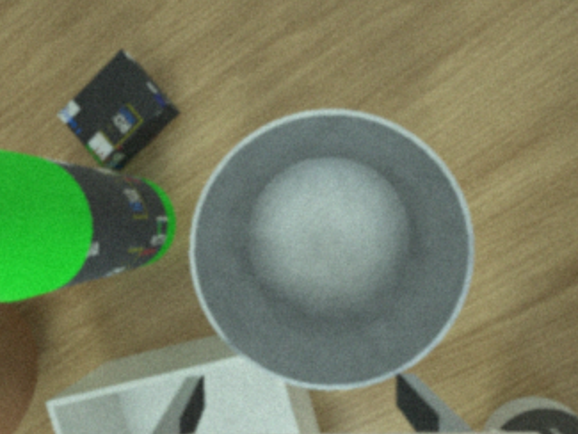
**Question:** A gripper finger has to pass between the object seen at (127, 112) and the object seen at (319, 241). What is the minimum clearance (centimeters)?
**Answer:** 7.5

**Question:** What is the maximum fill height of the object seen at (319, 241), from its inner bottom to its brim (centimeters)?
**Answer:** 10.2

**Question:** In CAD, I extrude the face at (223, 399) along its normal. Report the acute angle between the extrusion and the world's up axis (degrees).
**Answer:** 0

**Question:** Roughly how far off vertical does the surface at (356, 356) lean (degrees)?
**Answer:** 0

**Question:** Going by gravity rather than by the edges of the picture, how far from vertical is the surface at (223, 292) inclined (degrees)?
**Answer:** 0

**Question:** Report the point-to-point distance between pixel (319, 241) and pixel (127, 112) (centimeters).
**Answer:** 14.5

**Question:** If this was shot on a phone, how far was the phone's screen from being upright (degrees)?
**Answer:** 84

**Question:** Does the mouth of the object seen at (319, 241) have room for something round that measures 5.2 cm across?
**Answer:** Yep

